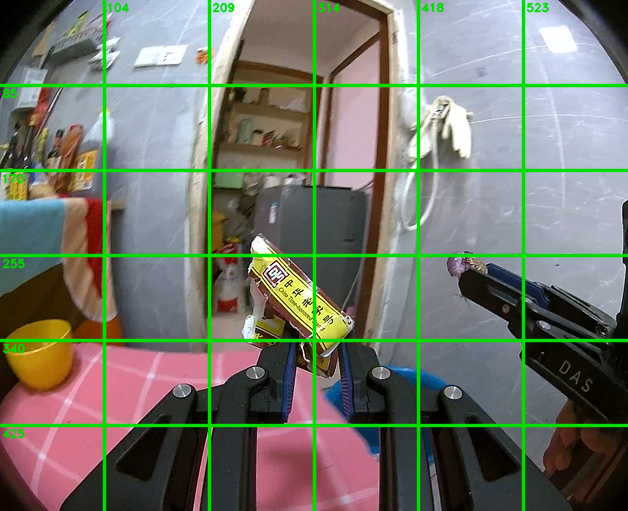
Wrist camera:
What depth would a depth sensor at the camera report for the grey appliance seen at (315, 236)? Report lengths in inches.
46.6 in

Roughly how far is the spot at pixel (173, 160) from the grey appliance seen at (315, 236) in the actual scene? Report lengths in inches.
30.0 in

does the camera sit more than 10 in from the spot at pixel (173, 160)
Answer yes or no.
yes

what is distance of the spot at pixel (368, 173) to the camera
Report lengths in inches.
50.9 in

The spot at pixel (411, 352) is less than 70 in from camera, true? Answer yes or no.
yes

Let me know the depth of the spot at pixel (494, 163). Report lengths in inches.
22.2 in

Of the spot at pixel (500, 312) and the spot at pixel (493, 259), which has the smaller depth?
the spot at pixel (500, 312)

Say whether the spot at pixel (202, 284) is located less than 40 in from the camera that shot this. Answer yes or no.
yes

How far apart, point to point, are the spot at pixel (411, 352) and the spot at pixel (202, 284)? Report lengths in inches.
34.0 in

